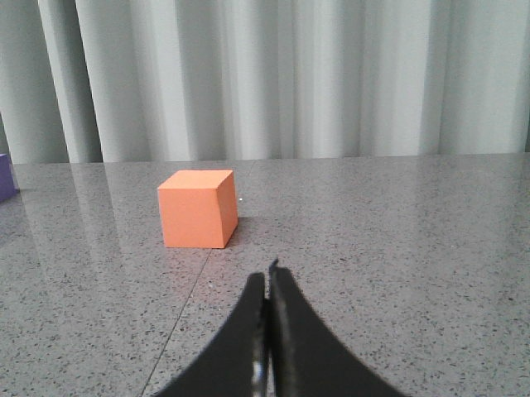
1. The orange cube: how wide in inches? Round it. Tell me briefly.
Just about 3 inches.
